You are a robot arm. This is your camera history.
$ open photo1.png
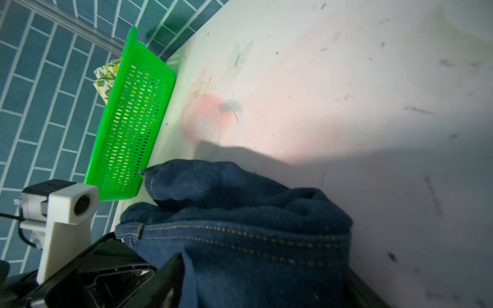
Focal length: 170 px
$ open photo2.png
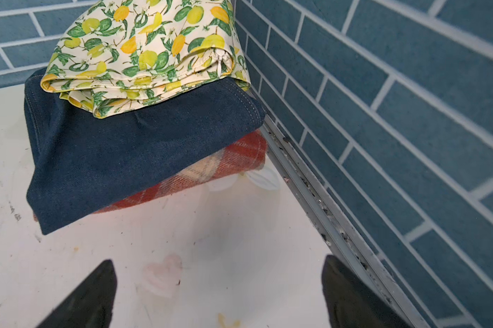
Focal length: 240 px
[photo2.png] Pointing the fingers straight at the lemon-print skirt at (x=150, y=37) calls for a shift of 7.2 cm to the left and 5.6 cm up.
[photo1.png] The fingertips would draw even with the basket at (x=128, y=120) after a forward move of 28.4 cm.
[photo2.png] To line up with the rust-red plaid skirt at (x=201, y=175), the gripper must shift left.
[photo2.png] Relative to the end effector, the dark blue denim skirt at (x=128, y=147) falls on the left.
